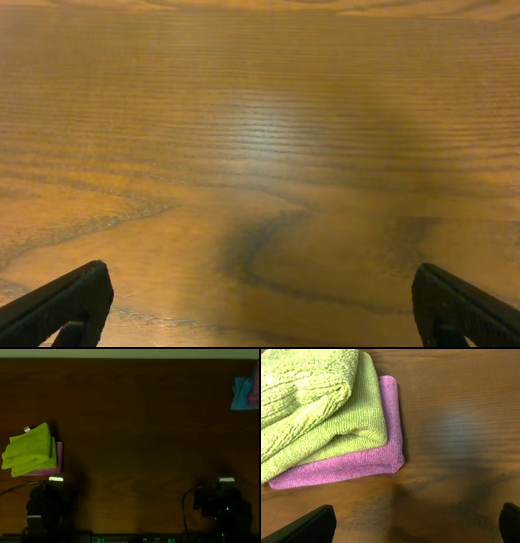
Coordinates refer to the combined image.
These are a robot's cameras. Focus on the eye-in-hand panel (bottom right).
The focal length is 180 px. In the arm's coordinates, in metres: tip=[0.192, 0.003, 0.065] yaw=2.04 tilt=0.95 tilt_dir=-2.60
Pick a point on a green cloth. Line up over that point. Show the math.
Green cloth: pixel (302, 409)
Where the gripper would land: (421, 525)
Error right in the image ~ -0.084 m
Error up in the image ~ 0.074 m
Image right, in the arm's axes = (cos(yaw), sin(yaw)) = (cos(2.04), sin(2.04)) = (-0.452, 0.892)
Image up, in the arm's axes = (-sin(yaw), cos(yaw)) = (-0.892, -0.452)
Move = error right * image right + error up * image up = -0.084 * (-0.452, 0.892) + 0.074 * (-0.892, -0.452) = (-0.028, -0.108) m
New position = tip + move = (0.192, 0.003) + (-0.028, -0.108) = (0.164, -0.105) m
Length of the move = sqrt((-0.028)**2 + (-0.108)**2) = 0.112 m
Already lined up (within 0.02 m)? 0.112 >= 0.02, so no
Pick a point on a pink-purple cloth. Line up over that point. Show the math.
Pink-purple cloth: pixel (360, 461)
Where the gripper would land: (421, 525)
Error right in the image ~ -0.056 m
Error up in the image ~ 0.054 m
Image right, in the arm's axes = (cos(yaw), sin(yaw)) = (cos(2.04), sin(2.04)) = (-0.452, 0.892)
Image up, in the arm's axes = (-sin(yaw), cos(yaw)) = (-0.892, -0.452)
Move = error right * image right + error up * image up = -0.056 * (-0.452, 0.892) + 0.054 * (-0.892, -0.452) = (-0.023, -0.074) m
New position = tip + move = (0.192, 0.003) + (-0.023, -0.074) = (0.169, -0.071) m
Length of the move = sqrt((-0.023)**2 + (-0.074)**2) = 0.077 m
Already lined up (within 0.02 m)? 0.077 >= 0.02, so no
